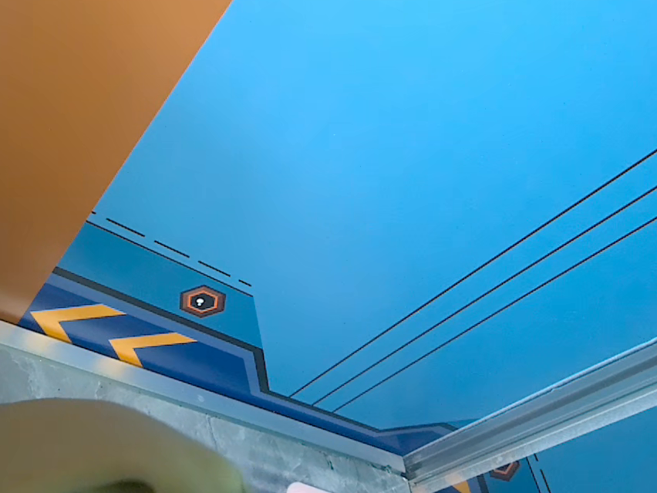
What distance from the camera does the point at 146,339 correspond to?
20.40 inches

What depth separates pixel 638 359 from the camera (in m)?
0.647

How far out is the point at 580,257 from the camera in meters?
0.520

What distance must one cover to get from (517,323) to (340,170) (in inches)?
11.54

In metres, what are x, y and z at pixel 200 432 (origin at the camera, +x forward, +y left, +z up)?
(0.541, 0.139, -0.184)

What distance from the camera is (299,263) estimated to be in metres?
0.470

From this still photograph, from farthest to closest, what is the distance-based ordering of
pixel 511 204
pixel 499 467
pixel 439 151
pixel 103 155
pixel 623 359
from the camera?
pixel 499 467
pixel 623 359
pixel 511 204
pixel 439 151
pixel 103 155

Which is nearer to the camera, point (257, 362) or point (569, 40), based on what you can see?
point (569, 40)

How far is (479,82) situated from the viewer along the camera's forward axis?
0.366m

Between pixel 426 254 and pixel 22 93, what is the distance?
350 millimetres

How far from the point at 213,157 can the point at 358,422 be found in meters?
0.459

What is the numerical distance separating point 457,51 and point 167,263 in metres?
0.276

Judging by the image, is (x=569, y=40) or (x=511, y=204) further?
(x=511, y=204)

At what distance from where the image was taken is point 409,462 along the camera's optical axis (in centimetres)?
79.4

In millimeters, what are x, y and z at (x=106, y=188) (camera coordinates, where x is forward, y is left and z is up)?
(374, 171, 42)

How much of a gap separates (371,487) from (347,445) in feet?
0.178

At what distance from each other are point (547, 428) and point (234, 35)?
601mm

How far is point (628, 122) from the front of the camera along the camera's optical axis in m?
0.413

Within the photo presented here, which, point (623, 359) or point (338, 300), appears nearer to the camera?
point (338, 300)

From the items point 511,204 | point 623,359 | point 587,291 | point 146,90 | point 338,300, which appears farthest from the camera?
point 623,359

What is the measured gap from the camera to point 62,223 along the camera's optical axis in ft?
1.282

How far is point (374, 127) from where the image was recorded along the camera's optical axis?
37.7 centimetres

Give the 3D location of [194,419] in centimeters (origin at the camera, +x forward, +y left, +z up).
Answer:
(54.3, 14.6, -17.3)
